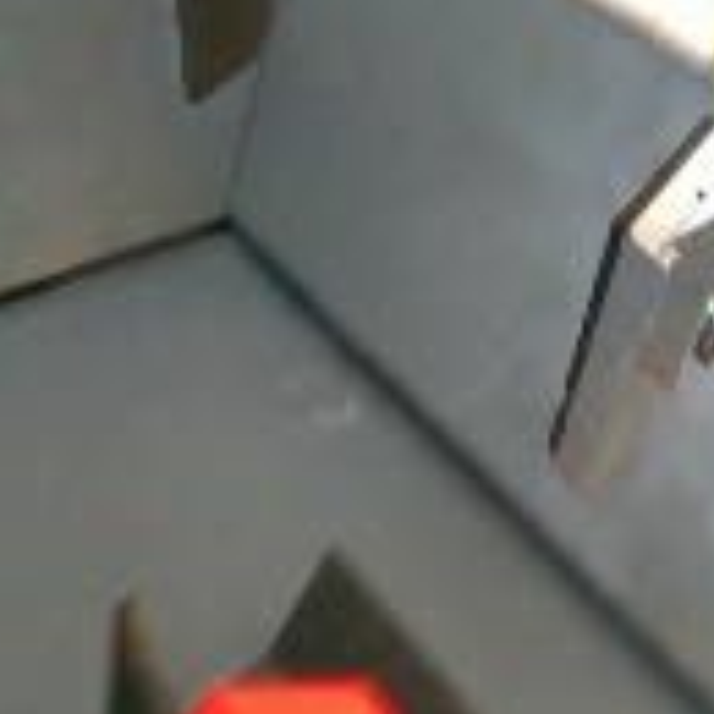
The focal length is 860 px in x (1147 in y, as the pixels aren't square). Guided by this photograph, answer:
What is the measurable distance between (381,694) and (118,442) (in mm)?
156

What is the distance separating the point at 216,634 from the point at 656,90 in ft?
1.024

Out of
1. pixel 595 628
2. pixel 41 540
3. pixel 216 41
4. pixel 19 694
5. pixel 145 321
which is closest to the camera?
pixel 216 41

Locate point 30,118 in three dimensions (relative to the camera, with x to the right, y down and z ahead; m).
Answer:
(-0.168, -0.092, 0.439)

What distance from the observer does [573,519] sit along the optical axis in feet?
1.346

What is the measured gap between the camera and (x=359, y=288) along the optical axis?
48.1cm

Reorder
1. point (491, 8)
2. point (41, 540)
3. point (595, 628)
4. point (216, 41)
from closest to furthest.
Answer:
point (216, 41), point (41, 540), point (595, 628), point (491, 8)

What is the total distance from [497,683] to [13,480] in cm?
21.4

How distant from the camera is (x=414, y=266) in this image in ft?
1.557

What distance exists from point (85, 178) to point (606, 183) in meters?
0.276

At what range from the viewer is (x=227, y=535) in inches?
14.63

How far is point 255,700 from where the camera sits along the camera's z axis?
229 millimetres

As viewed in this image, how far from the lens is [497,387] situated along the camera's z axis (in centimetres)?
44.0

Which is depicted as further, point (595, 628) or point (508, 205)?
point (508, 205)

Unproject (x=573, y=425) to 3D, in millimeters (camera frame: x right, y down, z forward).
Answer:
(31, 7, 124)

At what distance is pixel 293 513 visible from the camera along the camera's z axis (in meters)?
0.391

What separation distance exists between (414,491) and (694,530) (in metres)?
0.129

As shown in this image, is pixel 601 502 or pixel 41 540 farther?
pixel 601 502

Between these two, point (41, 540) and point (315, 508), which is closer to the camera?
point (41, 540)

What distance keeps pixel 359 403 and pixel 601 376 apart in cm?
34.2

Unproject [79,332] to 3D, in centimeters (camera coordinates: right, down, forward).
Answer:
(-14.1, -0.9, 43.2)

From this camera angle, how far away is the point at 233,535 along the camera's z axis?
0.373m

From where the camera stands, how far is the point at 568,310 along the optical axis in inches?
17.38
